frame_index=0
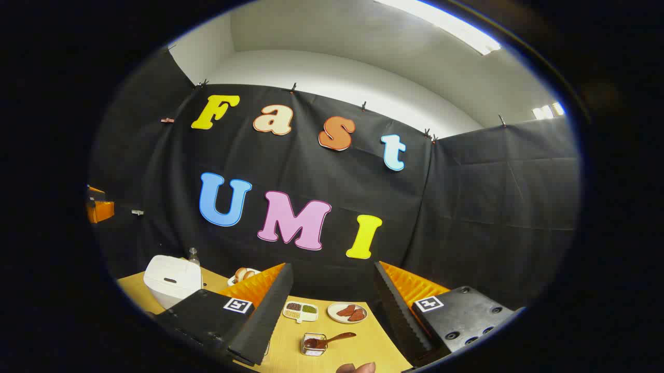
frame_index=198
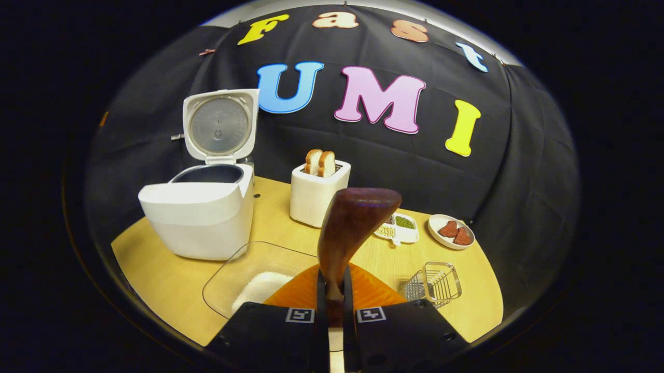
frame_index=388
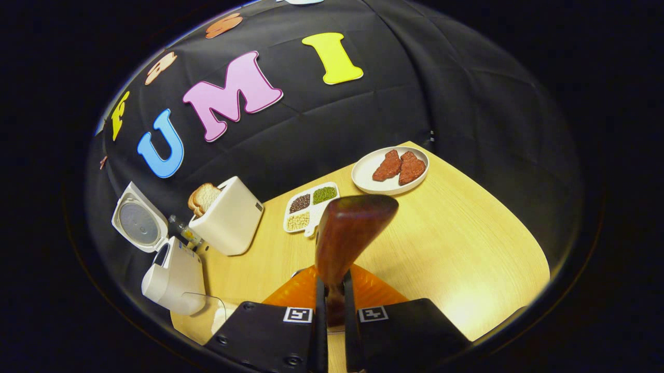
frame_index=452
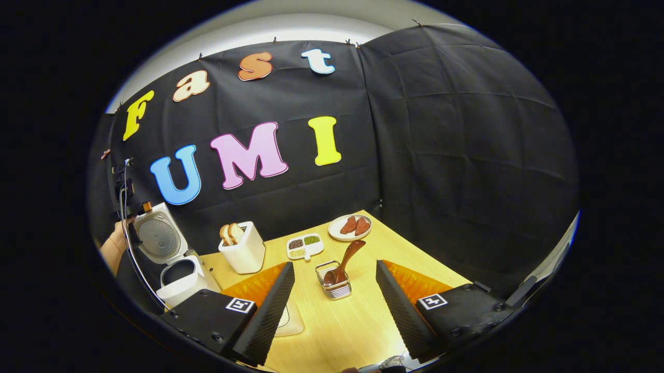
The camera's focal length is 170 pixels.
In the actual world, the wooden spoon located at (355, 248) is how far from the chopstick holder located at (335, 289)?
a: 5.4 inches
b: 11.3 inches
a
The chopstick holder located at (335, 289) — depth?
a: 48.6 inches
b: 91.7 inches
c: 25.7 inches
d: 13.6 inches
d
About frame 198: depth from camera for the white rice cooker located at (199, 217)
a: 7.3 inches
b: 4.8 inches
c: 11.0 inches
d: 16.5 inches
a
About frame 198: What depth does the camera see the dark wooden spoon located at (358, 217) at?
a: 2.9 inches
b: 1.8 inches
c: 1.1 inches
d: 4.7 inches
a
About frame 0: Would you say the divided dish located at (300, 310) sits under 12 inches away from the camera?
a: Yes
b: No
b
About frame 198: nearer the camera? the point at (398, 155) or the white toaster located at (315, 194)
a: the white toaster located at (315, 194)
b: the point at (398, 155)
a
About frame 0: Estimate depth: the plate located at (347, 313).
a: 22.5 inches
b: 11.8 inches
a
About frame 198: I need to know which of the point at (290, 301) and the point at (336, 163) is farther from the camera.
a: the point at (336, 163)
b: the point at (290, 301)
a
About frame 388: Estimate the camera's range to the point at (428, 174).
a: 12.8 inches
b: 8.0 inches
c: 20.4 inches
a
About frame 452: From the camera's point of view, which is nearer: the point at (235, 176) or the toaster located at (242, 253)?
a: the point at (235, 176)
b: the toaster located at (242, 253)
b
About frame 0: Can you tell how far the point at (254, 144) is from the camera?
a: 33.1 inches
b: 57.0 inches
a
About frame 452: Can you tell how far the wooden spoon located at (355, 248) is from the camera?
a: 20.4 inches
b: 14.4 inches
b
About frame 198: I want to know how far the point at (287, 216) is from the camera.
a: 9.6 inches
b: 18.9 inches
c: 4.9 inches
b
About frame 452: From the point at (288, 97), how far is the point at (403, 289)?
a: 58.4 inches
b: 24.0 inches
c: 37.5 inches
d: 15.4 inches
c
